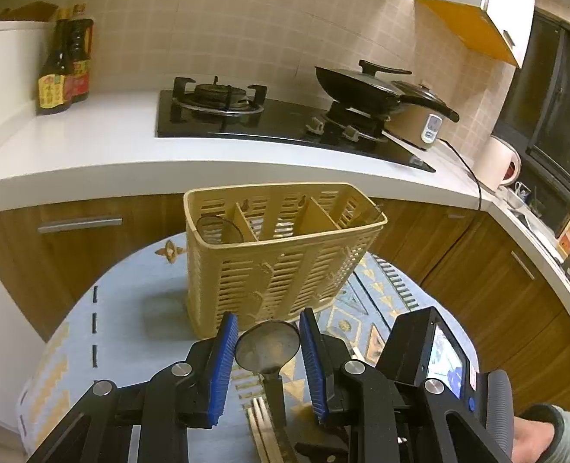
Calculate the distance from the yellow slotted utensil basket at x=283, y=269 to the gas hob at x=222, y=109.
43.6 centimetres.
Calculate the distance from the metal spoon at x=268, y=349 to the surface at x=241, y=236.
13.7 centimetres.
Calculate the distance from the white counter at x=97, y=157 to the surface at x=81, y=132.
13.9 centimetres.
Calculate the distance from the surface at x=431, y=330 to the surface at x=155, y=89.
88.4 centimetres.
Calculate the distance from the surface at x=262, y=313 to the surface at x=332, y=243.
10.4 centimetres.
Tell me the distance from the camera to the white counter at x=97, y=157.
27.8 centimetres.
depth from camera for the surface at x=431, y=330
13.9 centimetres.
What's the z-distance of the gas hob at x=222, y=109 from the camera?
51.7 centimetres.
